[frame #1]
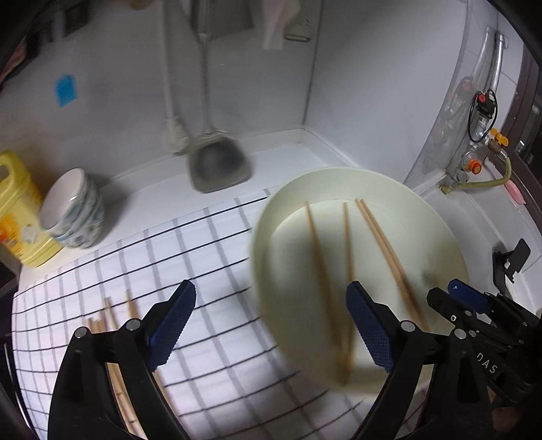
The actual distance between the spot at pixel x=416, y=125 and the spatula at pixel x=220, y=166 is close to 302 mm.
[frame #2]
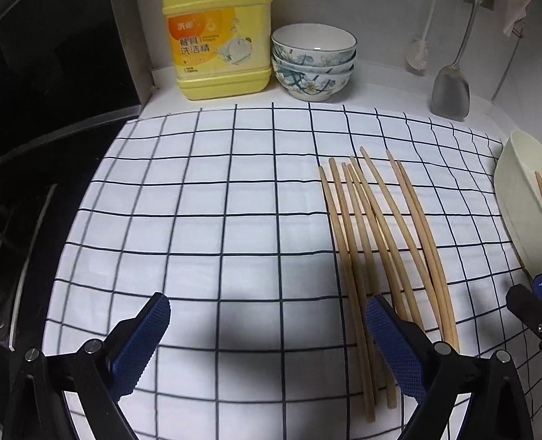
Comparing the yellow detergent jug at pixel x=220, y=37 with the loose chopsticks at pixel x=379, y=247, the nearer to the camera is the loose chopsticks.
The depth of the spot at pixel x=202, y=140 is 273 mm.
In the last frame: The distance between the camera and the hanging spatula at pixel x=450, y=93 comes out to 302 mm.
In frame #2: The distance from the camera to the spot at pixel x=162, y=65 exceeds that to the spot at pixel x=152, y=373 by 196 mm.
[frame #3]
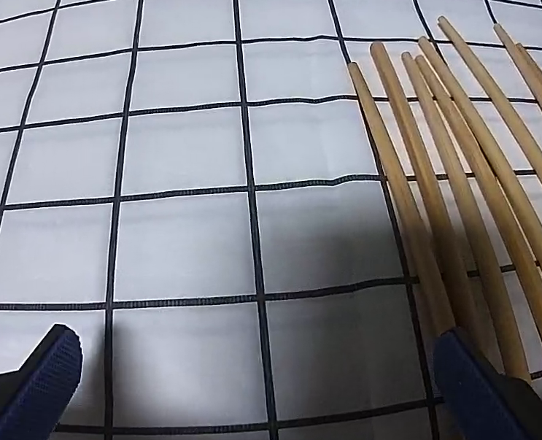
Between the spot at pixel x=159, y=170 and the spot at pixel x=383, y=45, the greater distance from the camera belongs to the spot at pixel x=383, y=45.
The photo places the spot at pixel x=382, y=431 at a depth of 115 mm.
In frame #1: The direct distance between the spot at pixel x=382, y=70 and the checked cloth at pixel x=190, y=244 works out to 384 mm.
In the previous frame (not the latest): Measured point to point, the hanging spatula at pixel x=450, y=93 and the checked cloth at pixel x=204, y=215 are 436 mm apart.
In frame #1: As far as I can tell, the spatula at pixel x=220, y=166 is 304 mm from the camera.
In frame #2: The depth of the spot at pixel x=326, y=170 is 255 mm.
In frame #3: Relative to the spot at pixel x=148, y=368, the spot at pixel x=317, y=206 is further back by 27 mm.
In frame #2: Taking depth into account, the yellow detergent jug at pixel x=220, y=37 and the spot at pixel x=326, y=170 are 218 mm apart.
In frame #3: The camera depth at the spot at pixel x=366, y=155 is 161 mm.
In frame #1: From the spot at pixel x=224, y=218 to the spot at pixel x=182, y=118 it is 188 mm.
